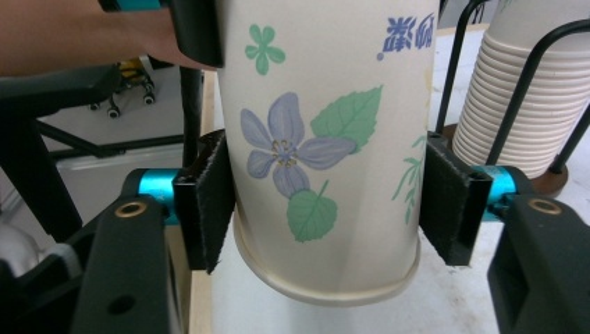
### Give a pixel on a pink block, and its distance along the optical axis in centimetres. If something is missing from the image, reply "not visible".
not visible

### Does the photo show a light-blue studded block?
No

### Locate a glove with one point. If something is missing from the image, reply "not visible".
not visible

